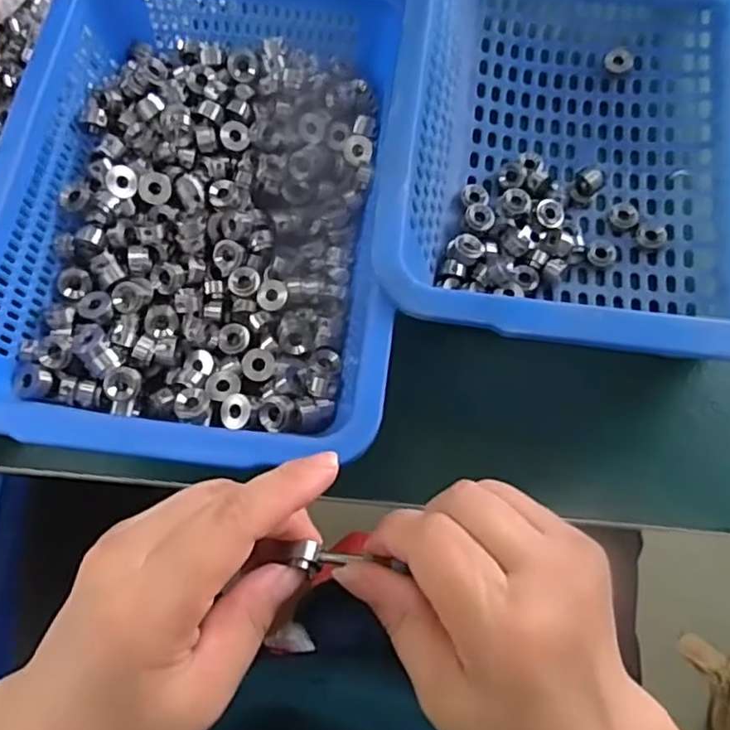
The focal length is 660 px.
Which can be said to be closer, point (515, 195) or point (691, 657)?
point (515, 195)

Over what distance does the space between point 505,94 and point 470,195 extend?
3.94 inches

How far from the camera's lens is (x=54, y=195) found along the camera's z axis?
0.401m

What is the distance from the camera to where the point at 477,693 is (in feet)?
0.743

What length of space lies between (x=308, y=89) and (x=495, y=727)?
0.369 meters

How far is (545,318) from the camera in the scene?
32.7 cm

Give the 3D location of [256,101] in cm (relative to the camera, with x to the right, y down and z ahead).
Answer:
(-7.2, -17.7, 42.9)

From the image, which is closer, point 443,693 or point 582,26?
point 443,693

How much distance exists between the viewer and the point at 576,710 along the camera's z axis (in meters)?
0.225

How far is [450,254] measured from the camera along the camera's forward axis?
437 millimetres

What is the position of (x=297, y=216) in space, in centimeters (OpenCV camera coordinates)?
(-4.4, -9.8, 42.4)

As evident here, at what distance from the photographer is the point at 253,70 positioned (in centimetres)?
42.5

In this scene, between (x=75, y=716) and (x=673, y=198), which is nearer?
(x=75, y=716)

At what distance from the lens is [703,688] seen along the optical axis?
105.6 cm

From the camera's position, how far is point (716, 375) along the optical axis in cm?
43.0

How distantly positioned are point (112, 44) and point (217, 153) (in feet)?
0.345

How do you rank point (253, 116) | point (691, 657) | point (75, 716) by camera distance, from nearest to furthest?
point (75, 716)
point (253, 116)
point (691, 657)

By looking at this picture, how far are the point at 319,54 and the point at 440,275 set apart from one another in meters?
0.175

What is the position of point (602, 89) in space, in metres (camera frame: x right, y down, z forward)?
(0.182, -0.213, 0.490)

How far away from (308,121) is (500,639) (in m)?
0.327

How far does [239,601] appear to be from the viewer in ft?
0.857

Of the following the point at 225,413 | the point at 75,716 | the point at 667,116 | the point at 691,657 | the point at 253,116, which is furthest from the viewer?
the point at 691,657

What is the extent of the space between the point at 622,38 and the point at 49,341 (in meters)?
0.463
